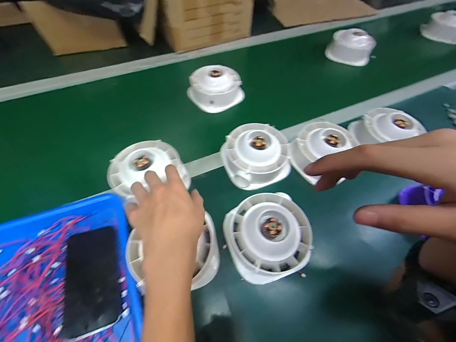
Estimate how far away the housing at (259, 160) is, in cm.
42.6
